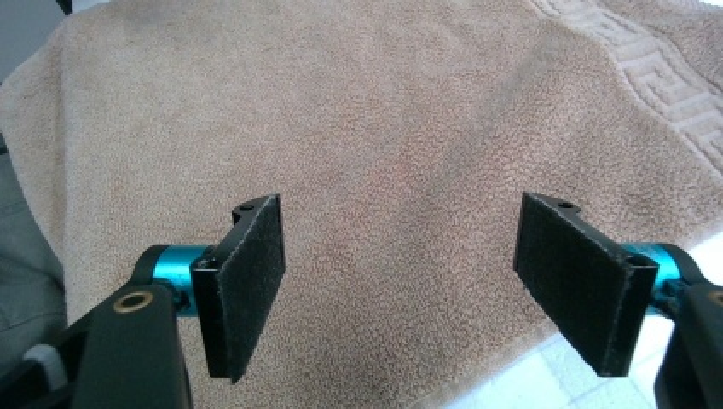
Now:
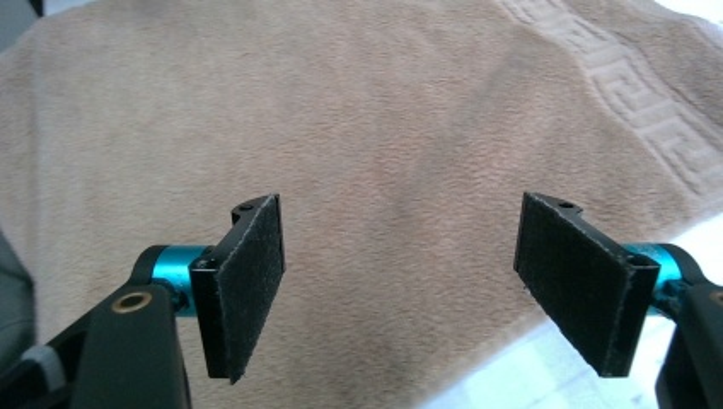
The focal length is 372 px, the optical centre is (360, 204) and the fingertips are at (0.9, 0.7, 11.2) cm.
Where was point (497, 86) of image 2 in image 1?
[525, 79]
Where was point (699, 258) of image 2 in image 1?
out of view
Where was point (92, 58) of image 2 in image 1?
[119, 53]
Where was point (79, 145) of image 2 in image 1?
[106, 137]
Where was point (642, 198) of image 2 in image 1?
[680, 192]
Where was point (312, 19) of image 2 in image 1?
[336, 14]
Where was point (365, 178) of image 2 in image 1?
[392, 170]
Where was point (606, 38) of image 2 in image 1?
[637, 31]
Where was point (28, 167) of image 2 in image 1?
[62, 161]
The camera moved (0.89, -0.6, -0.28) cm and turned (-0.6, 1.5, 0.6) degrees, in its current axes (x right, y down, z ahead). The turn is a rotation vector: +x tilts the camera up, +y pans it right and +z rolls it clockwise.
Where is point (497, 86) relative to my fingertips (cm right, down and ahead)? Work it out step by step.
In image 1: (525, 79)
Lens distortion: small, but the point shifts too little to triangulate reliably
Estimated depth ≈ 22.6 cm
Right of the camera = (x − centre x) × depth / focal length = (497 − 360) × 22.6 / 372 = 8.3 cm
Down from the camera = (y − centre y) × depth / focal length = (86 − 204) × 22.6 / 372 = -7.2 cm
From the fingertips = (right, down, depth) − fingertips = (8.3, -7.2, 22.6) − (0.9, 0.7, 11.2) = (7.4, -7.9, 11.4) cm
Is that point where the fingertips would close? no
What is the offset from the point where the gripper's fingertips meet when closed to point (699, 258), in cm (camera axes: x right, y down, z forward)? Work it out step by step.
In image 1: out of view, so can't triangulate
Estimated depth ≈ 16.7 cm
Right of the camera ≈ 15.4 cm
Down from the camera ≈ 2.5 cm
From the fingertips = (right, down, depth) − fingertips = (15.4, 2.5, 16.7) − (0.9, 0.7, 11.2) = (14.5, 1.8, 5.5) cm
Is that point where the fingertips would close? no
